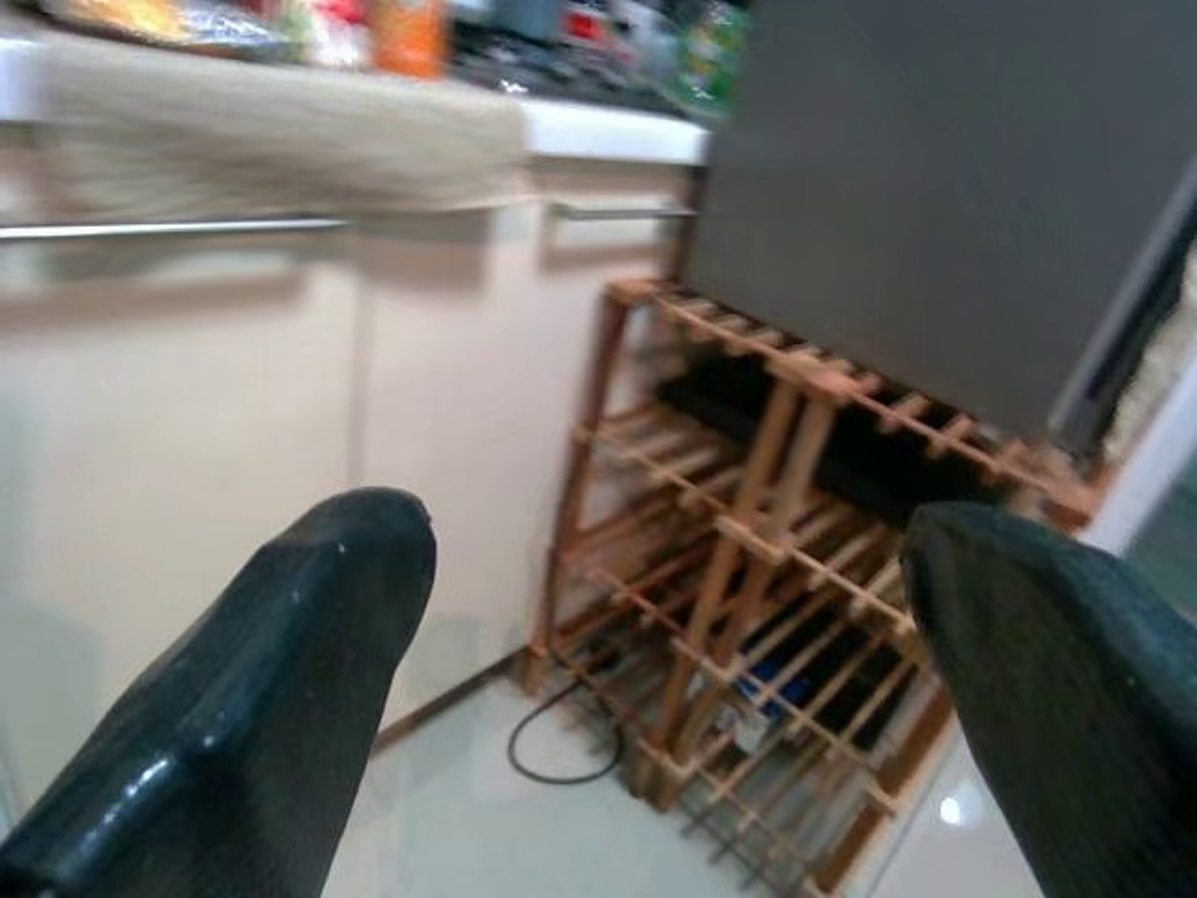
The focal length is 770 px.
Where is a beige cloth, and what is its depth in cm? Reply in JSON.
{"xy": [159, 131], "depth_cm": 39.5}
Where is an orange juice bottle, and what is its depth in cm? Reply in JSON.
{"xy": [408, 27], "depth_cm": 52.6}
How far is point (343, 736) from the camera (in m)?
0.075
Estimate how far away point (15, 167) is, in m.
0.361
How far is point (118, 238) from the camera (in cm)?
41.9
